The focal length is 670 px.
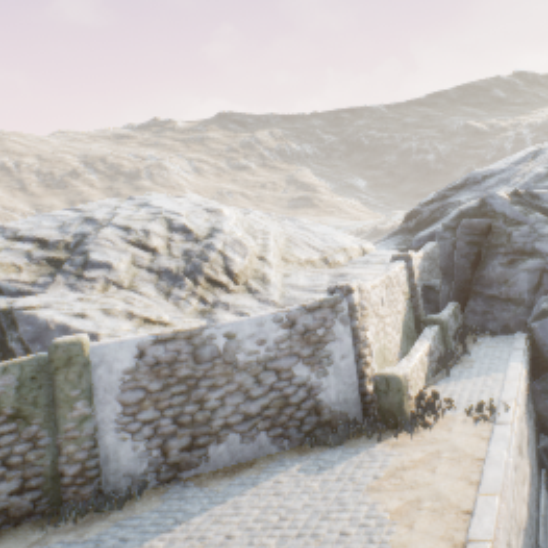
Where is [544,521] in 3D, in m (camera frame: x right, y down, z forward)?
(6.59, 5.81, 16.79)

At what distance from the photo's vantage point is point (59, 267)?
75.6ft

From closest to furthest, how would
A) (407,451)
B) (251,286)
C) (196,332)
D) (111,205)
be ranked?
(407,451)
(196,332)
(251,286)
(111,205)

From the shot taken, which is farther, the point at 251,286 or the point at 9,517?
the point at 251,286

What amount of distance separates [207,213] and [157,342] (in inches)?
511

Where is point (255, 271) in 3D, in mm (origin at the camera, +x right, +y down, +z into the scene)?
(-513, -238, 23906)

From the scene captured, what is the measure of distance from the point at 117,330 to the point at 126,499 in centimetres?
434

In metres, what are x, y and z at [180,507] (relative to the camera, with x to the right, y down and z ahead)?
(-1.57, 4.11, 14.08)

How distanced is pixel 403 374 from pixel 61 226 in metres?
15.3

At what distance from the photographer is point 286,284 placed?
2358 centimetres

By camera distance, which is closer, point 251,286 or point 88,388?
point 88,388

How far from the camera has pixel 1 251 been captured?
24019mm

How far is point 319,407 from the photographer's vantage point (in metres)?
16.0

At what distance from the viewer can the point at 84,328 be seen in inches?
677

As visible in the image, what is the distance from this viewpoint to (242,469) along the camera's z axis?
1528 cm

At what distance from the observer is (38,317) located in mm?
17526

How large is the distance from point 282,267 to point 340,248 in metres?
4.07

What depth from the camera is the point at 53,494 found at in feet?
49.4

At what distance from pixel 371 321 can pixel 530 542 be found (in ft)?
19.2

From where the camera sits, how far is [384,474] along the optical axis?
1347 cm

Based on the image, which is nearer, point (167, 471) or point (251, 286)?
point (167, 471)

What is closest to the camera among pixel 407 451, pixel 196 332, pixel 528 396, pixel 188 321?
pixel 407 451

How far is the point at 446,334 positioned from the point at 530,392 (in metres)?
3.01
